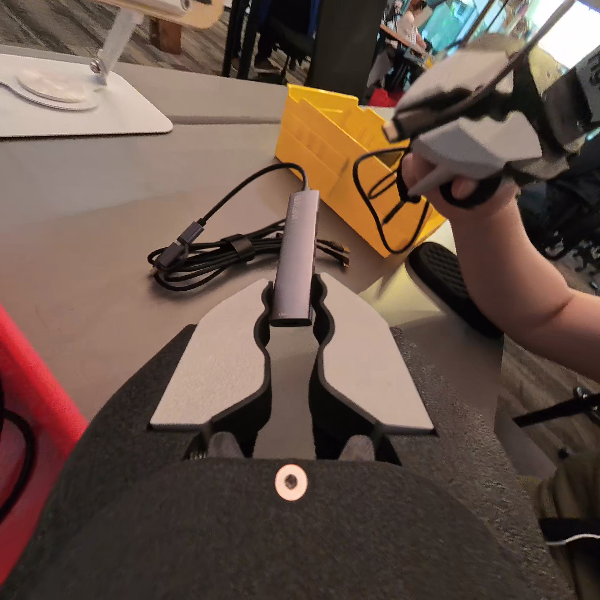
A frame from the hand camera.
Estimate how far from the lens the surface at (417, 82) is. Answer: 5.4 in
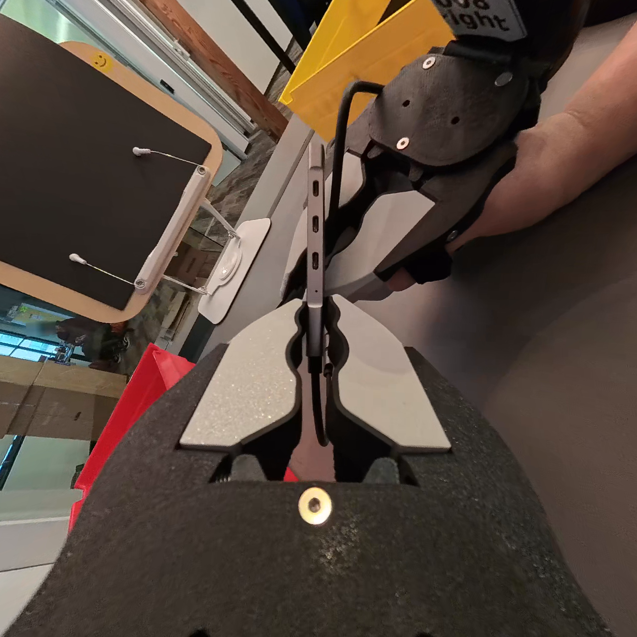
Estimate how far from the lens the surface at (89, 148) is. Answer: 14.5 in
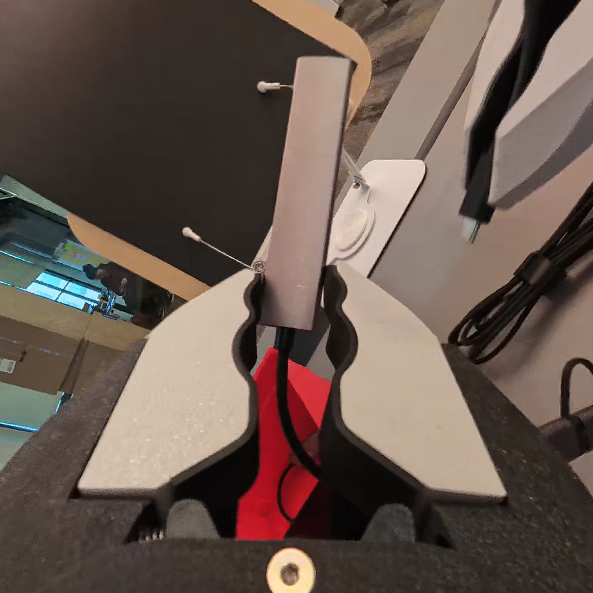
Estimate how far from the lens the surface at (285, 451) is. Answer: 18.2 in
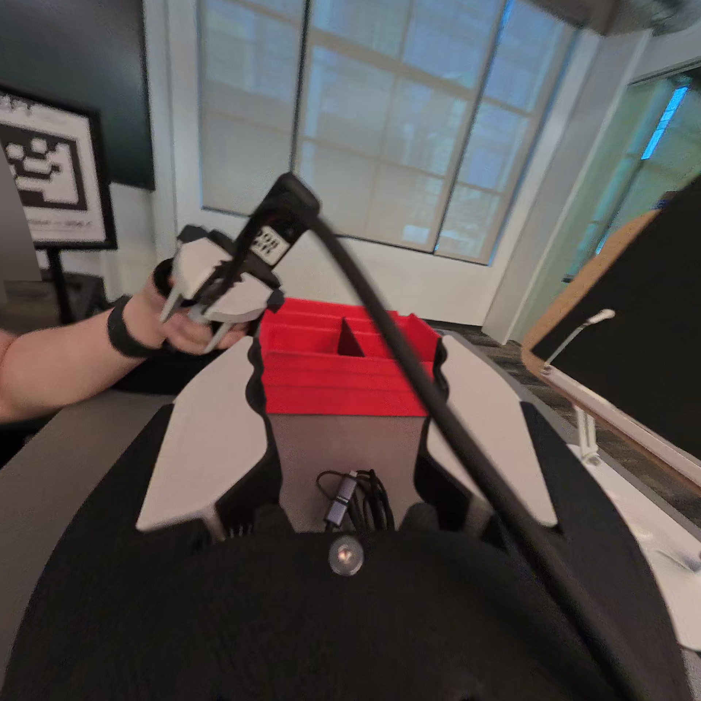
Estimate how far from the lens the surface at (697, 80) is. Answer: 112.4 in
